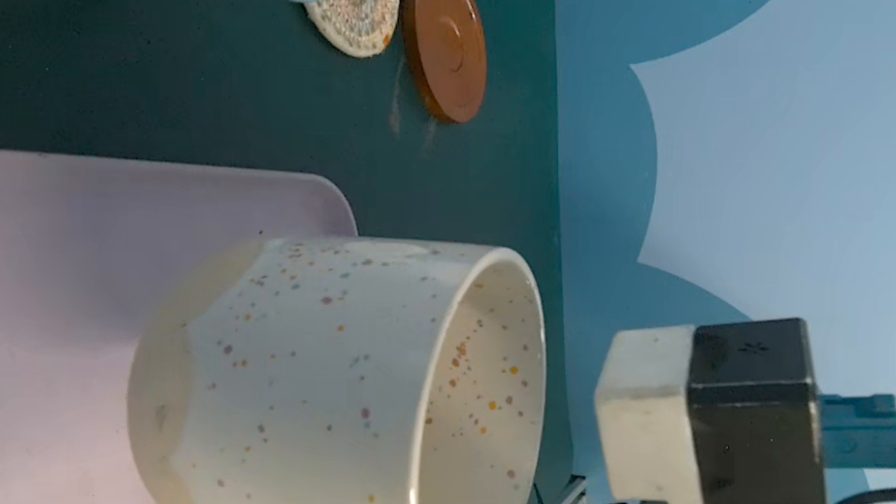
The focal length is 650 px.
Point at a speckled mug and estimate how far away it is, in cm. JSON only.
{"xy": [341, 366], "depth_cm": 14.5}
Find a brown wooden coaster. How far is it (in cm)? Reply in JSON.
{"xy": [445, 30], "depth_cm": 47.6}
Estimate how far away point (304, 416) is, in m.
0.145
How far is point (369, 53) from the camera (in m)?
0.399
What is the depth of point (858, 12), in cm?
65.9
